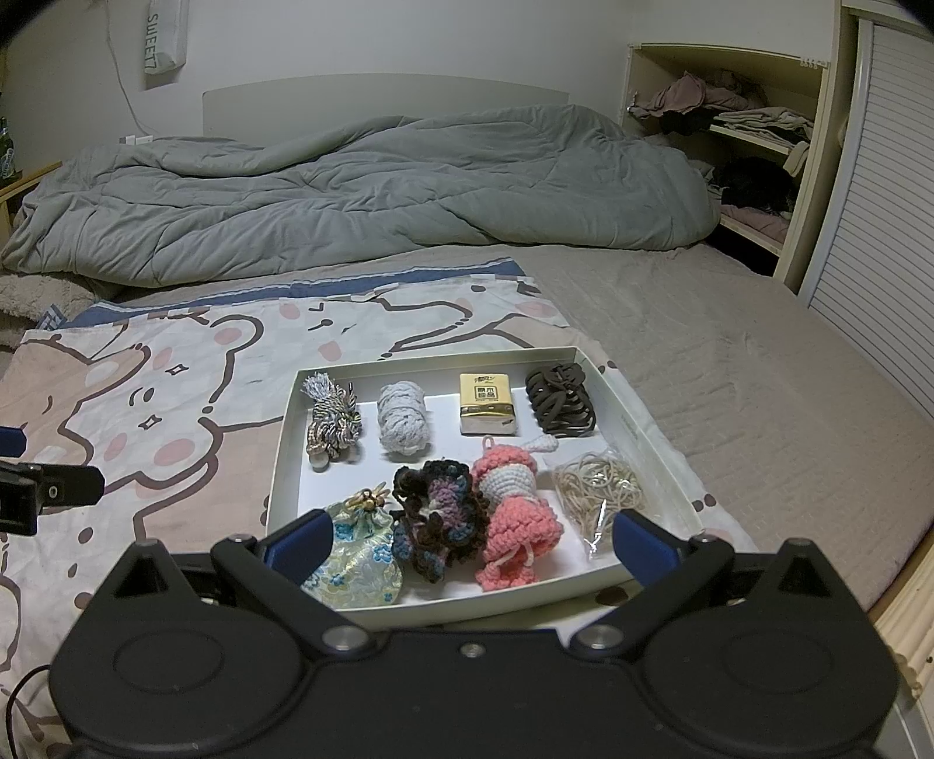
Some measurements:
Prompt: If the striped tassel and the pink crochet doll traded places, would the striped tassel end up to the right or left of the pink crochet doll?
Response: Right

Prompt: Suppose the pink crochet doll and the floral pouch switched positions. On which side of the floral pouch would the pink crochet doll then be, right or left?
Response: Left

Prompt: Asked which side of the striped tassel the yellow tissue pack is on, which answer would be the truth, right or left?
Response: Right

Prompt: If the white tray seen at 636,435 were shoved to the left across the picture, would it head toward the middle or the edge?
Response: The middle

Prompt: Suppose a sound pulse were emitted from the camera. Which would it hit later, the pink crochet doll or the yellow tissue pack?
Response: The yellow tissue pack

